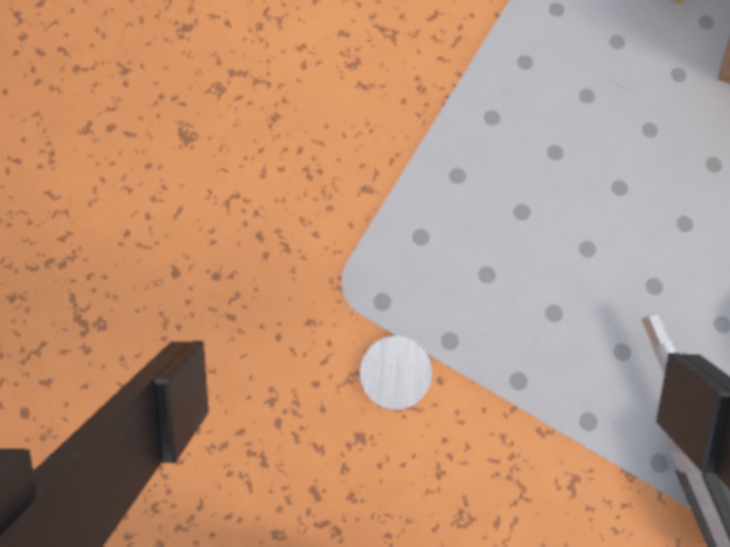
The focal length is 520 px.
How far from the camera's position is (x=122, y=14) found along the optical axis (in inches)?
8.52

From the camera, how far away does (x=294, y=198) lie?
19.9 cm

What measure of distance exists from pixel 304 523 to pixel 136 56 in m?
0.186

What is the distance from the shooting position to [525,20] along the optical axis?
20.9 centimetres

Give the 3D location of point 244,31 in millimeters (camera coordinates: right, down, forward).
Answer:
(-48, -97, 213)

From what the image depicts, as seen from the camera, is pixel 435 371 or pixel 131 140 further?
pixel 131 140

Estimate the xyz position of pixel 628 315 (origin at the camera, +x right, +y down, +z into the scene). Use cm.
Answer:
(9.7, 1.5, 18.5)

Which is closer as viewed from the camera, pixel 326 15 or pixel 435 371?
pixel 435 371

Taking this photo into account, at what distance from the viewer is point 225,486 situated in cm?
18.1

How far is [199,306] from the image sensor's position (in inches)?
7.60

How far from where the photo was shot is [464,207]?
0.639 feet

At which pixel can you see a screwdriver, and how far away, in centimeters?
(704,488), 15.6 centimeters

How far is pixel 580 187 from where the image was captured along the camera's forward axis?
19.5 cm

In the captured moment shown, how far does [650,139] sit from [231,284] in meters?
0.170

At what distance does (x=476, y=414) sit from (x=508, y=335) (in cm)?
3.0

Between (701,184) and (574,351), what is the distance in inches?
3.32

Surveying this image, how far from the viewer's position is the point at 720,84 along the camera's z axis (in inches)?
7.90

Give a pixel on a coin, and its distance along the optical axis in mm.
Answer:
(396, 373), 182 mm
